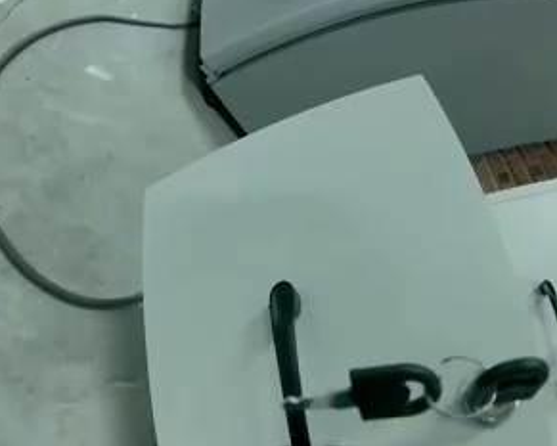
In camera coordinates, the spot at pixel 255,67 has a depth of 48 centimeters.
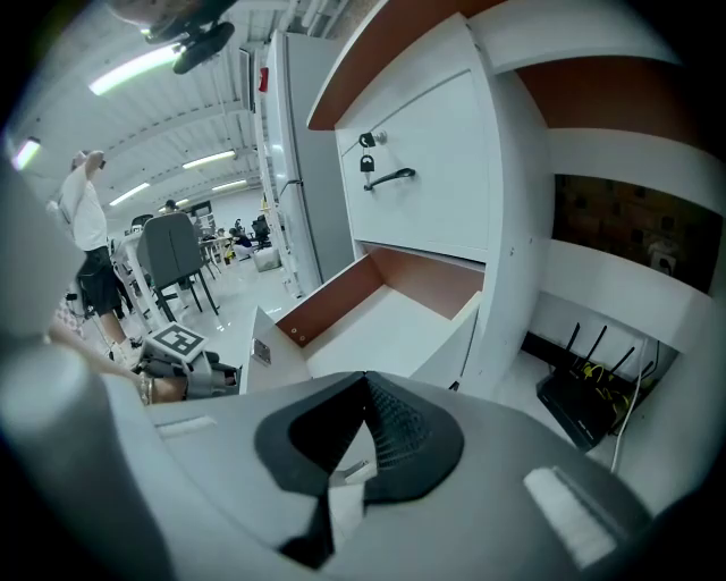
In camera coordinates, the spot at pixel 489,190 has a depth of 12 centimeters.
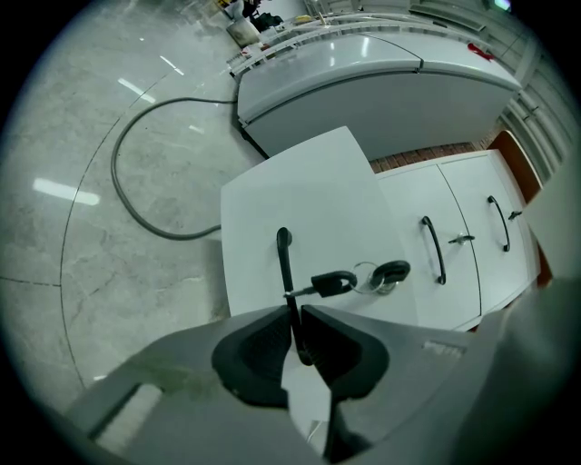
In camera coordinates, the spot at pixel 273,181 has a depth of 14 centimeters.
